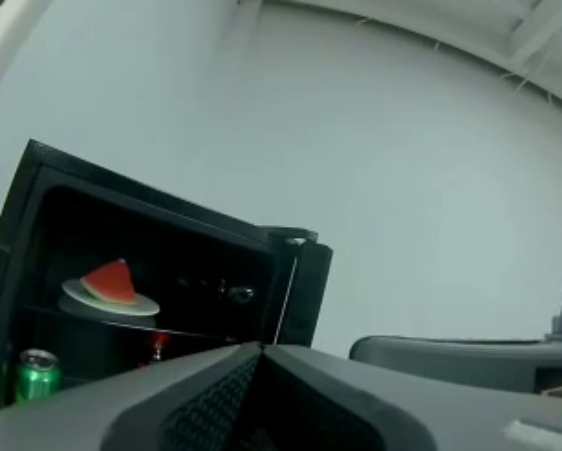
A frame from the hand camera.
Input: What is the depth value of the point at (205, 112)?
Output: About 1.41 m from the camera.
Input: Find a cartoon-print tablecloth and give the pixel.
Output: I don't see a cartoon-print tablecloth.
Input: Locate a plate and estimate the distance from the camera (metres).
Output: (136, 305), 0.38 m
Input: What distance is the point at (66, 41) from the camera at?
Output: About 0.48 m.
